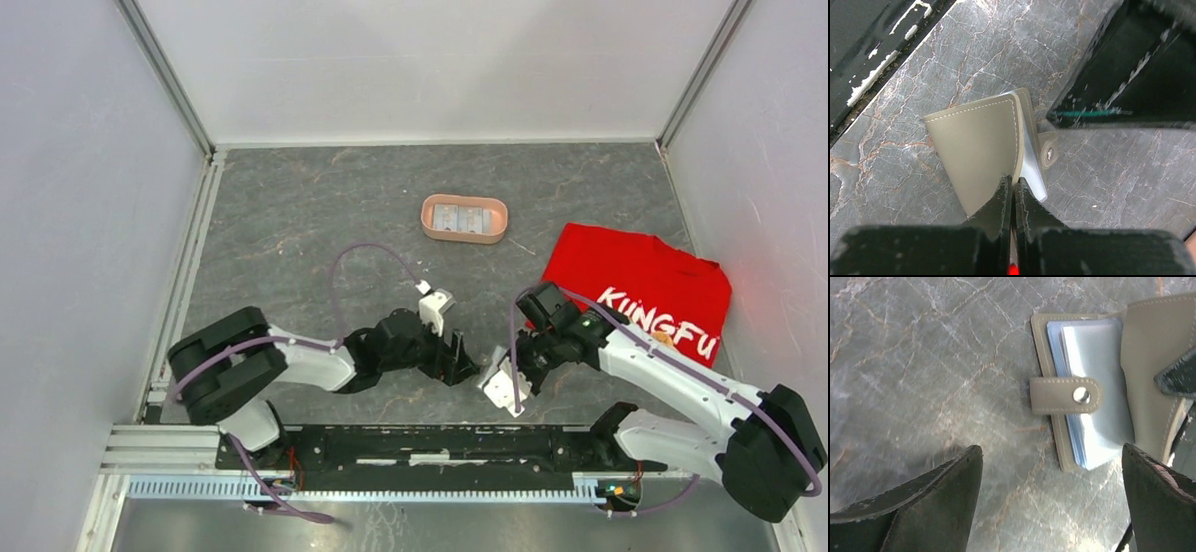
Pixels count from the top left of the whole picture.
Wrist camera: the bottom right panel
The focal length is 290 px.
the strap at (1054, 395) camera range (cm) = 17
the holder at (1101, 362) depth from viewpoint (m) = 0.19
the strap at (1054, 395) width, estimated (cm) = 2
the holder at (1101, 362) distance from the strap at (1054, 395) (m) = 0.05
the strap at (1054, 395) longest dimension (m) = 0.04
